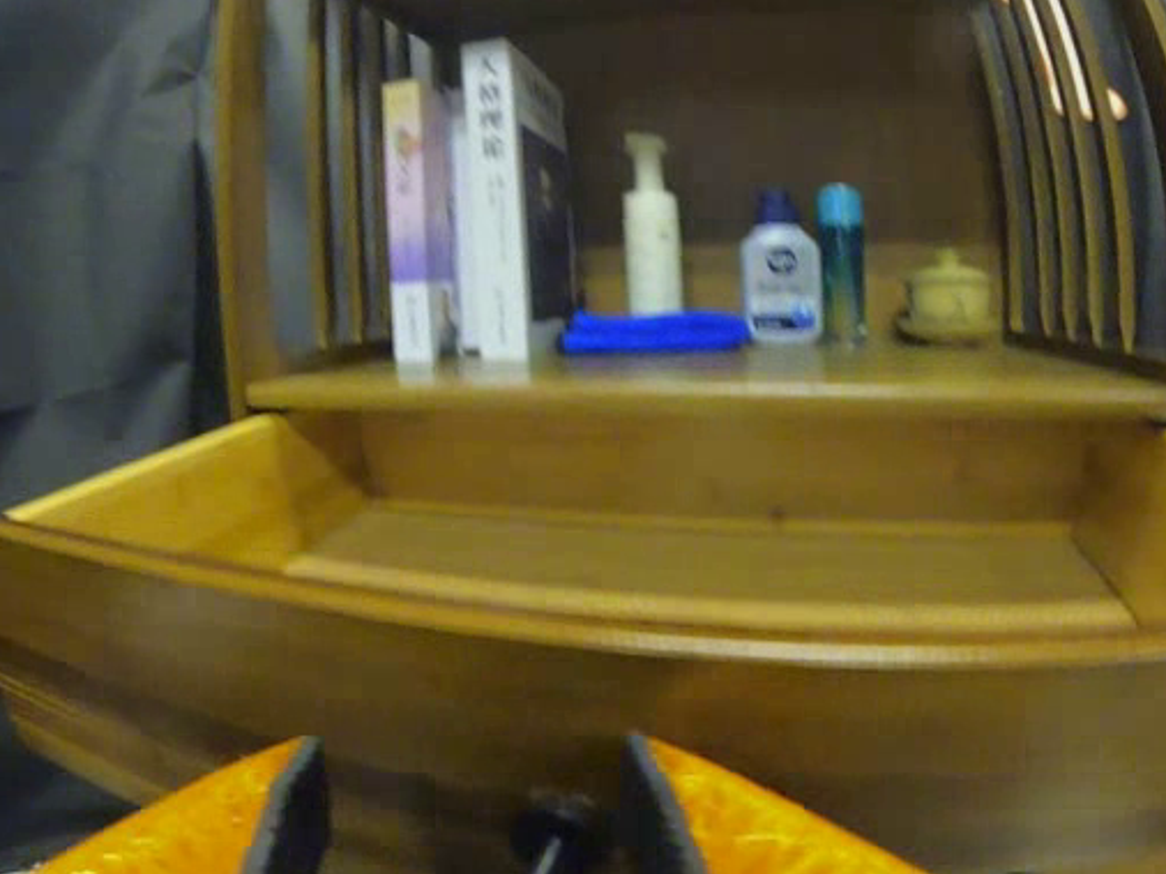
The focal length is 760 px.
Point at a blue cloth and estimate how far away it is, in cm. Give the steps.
Position in the image: (655, 333)
Edges: (558, 335), (747, 331)
Size in pixels = √((747 - 558)² + (335 - 331)²) = 189 px
Actual size ≈ 13.9 cm
Distance from the camera = focal length · actual size / size in pixels = 760 · 13.9 / 189 = 55.9 cm
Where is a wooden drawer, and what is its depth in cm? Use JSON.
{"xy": [701, 676], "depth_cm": 13.5}
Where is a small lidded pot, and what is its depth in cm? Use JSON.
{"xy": [948, 296], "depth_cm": 51.0}
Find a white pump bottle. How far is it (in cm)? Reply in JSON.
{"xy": [655, 229], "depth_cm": 57.5}
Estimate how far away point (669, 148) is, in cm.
65.2
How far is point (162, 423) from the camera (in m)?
0.93
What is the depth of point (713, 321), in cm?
52.7
